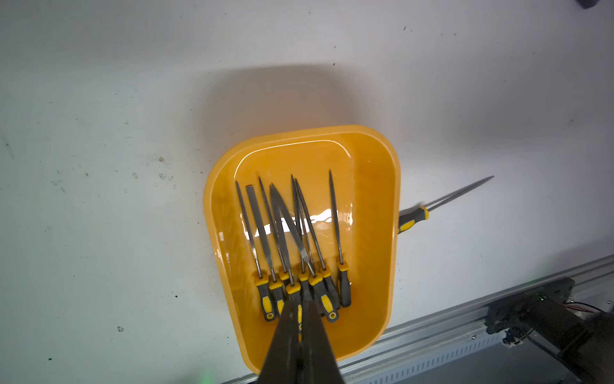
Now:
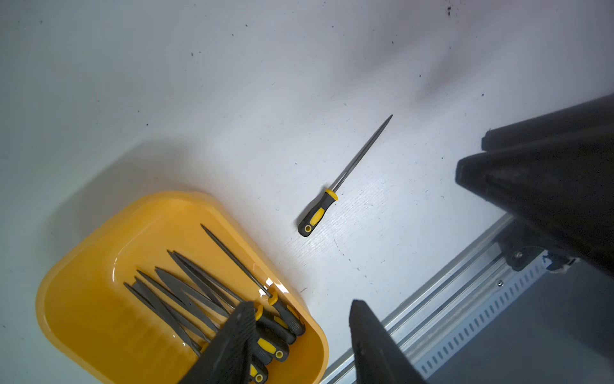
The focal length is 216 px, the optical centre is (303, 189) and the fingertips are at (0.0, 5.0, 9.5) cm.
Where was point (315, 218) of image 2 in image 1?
[405, 225]
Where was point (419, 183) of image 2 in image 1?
[475, 237]
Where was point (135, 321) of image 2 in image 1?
[233, 223]
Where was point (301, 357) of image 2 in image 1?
[341, 325]
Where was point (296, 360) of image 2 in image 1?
[338, 326]
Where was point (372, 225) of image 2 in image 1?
[428, 251]
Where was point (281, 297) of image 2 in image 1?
[348, 270]
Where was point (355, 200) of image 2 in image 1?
[432, 226]
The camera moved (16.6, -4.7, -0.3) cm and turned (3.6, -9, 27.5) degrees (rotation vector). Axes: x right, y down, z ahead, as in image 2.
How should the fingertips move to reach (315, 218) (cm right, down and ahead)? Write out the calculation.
Same point in image 1: (405, 225)
Lens distortion: small
With the camera's turn undone = (405, 225) rotated by (-3.6, 9, -27.5) degrees = (459, 177)
Disparity in x = 459 − 315 = 144 px
Pixels from centre = 459 − 303 = 156 px
Depth = (focal length × move right − pixels from centre × move ahead) ÷ disparity = (216 × 16.6 − 156 × (-0.3)) ÷ 144 = (3585.6 − (-46.8)) ÷ 144 = 3632.4 ÷ 144 = 25.2 cm
Right of the camera ≈ 1.4 cm
Down from the camera ≈ 3.2 cm
From the fingertips = (right, down, depth) − fingertips = (1.4, 3.2, 25.2) − (0.0, 5.0, 9.5) = (1.4, -1.8, 15.7) cm
If I closed now, would that point be between the fingertips? no
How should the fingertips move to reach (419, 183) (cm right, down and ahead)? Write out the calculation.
Same point in image 1: (475, 237)
Lens distortion: small
With the camera's turn undone = (475, 237) rotated by (-3.6, 9, -27.5) degrees = (546, 151)
Disparity in x = 546 − 419 = 127 px
Pixels from centre = 546 − 303 = 243 px
Depth = (focal length × move right − pixels from centre × move ahead) ÷ disparity = (216 × 16.6 − 243 × (-0.3)) ÷ 127 = (3585.6 − (-72.9)) ÷ 127 = 3658.5 ÷ 127 = 28.8 cm
Right of the camera = (x − centre x) × depth ÷ focal length = (419 − 303) × 28.8 ÷ 216 = 15.5 cm
Down from the camera = (y − centre y) × depth ÷ focal length = (183 − 189) × 28.8 ÷ 216 = -0.8 cm
From the fingertips = (right, down, depth) − fingertips = (15.5, -0.8, 28.8) − (0.0, 5.0, 9.5) = (15.5, -5.8, 19.3) cm
If I closed now, would that point be between the fingertips? no
